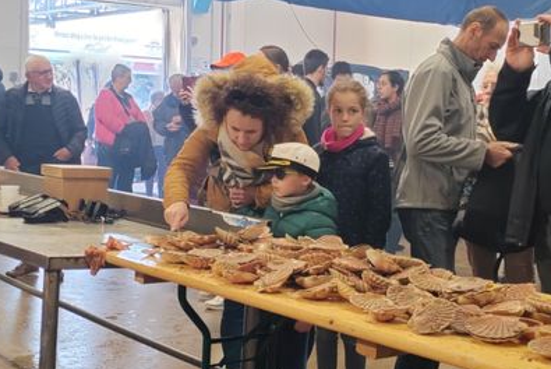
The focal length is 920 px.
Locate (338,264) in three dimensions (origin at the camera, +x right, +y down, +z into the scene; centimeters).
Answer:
(14, 18, 204)

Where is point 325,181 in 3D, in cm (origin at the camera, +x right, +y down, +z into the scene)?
(17, -1, 317)

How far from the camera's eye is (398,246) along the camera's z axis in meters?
6.93

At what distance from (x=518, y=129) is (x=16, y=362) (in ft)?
7.86

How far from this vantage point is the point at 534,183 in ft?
8.62

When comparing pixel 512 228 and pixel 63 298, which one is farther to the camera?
pixel 63 298

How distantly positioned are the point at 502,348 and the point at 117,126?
24.1ft

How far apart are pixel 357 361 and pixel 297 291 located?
1484 millimetres

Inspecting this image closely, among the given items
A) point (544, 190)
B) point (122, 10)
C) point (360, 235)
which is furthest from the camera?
point (122, 10)

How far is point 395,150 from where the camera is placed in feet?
21.2

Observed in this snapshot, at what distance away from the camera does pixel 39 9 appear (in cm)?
1199

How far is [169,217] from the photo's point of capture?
2.88 m

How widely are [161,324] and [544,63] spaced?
14.7ft

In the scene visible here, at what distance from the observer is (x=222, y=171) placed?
295cm

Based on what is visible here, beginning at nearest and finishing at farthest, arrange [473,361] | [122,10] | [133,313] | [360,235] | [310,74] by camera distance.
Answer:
[473,361] < [360,235] < [133,313] < [310,74] < [122,10]

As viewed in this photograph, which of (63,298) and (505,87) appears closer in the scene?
(505,87)

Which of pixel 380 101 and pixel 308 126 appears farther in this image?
pixel 380 101

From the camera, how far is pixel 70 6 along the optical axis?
39.5 feet

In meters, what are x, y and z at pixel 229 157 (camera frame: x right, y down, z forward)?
(-0.15, -0.09, 2.91)

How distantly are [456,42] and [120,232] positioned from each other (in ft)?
4.40

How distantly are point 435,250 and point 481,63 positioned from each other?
0.69m

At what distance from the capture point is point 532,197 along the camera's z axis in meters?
2.63

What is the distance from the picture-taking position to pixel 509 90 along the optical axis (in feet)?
9.24
